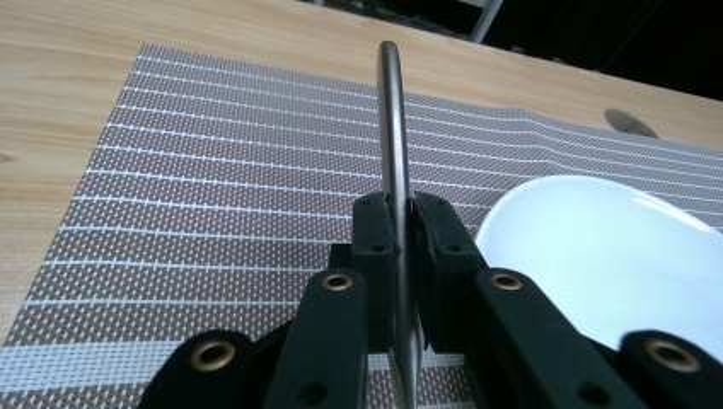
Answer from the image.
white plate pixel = 614,256
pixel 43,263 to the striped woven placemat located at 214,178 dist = 60 millimeters
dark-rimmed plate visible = no
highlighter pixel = highlighter not visible
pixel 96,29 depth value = 184 millimeters
